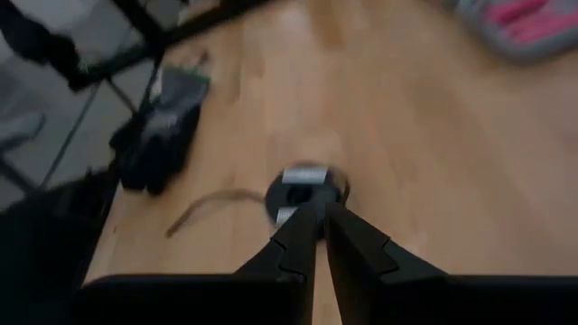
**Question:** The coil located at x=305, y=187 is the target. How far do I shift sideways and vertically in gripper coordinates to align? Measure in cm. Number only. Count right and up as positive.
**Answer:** [0.1, -5.5]

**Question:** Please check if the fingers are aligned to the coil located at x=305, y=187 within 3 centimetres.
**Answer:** nope

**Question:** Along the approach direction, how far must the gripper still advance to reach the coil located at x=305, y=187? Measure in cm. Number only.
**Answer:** 14.1

